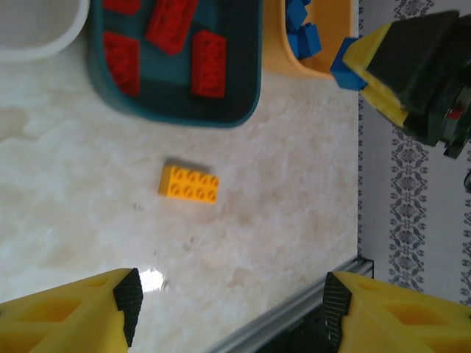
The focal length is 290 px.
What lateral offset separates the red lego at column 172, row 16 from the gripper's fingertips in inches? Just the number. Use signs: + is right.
-2.3
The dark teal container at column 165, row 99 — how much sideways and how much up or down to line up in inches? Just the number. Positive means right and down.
[-2.7, -0.6]
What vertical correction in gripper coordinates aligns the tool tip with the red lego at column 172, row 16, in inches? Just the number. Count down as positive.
-3.6
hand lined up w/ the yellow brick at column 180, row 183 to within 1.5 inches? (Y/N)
N
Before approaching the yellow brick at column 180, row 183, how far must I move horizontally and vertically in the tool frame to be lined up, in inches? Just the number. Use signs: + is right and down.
[-2.1, 2.5]
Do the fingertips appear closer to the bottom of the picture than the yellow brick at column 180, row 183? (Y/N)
Y
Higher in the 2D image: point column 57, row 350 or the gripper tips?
the gripper tips
